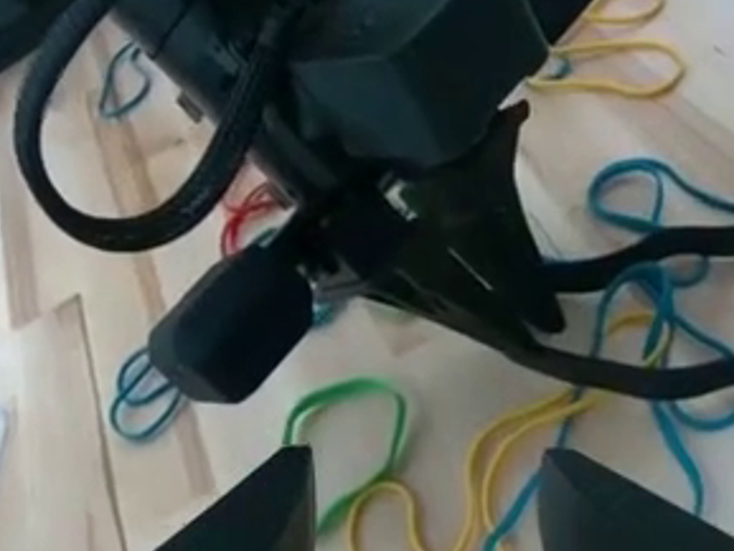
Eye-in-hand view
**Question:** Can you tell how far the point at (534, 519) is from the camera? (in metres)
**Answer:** Close to 0.269 m.

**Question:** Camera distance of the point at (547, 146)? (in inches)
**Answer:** Somewhere near 14.6 in.

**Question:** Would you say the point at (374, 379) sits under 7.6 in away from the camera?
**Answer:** no

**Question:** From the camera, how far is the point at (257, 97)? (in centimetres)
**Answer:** I'd say 22.8 cm.

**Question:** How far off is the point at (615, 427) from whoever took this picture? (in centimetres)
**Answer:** The point at (615, 427) sits about 27.8 cm away.

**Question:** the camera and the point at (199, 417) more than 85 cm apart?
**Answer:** no

